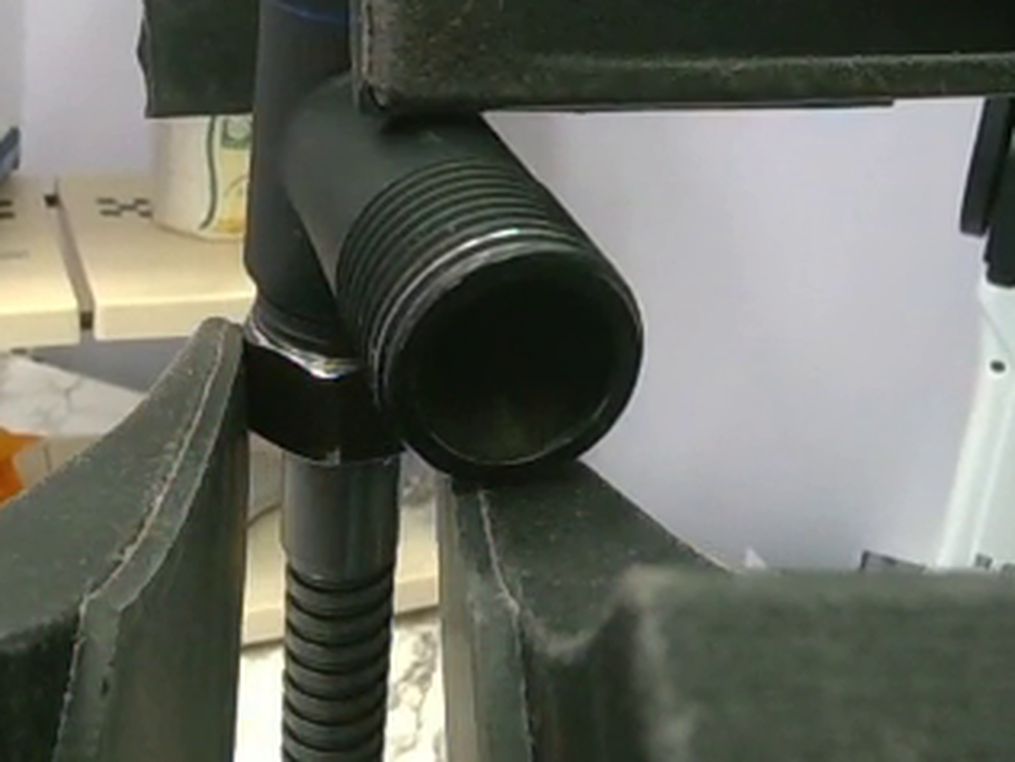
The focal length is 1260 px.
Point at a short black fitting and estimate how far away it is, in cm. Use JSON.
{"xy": [491, 318], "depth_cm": 10.0}
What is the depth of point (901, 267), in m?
0.845
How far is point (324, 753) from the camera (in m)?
0.156
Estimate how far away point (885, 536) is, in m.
0.891
